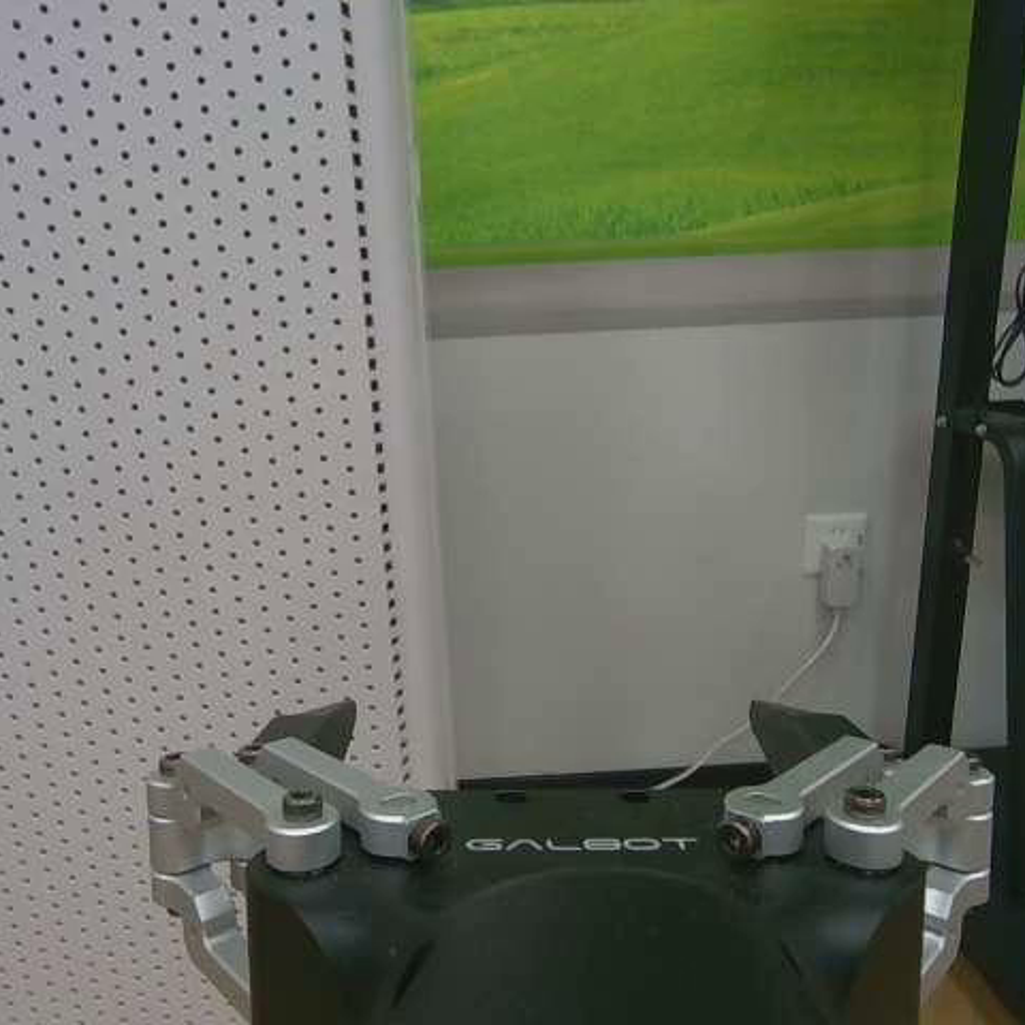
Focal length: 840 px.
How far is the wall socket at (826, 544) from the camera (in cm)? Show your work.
Physical span ≈ 8.1 cm
Edge pixels: (803, 544), (865, 544)
Apparent span = 865 - 803 = 62 px
Distance from the camera = focal length · physical span / apparent span = 840 · 8.1 / 62 = 109.7 cm
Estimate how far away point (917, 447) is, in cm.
110.3
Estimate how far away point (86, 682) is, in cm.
59.4
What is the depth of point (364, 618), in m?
0.588
